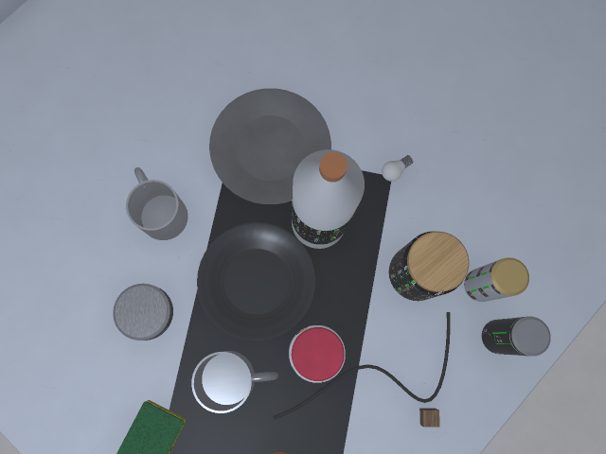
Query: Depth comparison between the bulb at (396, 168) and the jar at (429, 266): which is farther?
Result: the bulb
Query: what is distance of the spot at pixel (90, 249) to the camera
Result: roughly 929 millimeters
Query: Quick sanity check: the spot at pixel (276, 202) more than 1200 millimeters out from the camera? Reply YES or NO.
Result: NO
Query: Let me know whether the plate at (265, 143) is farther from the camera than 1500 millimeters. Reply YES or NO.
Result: NO
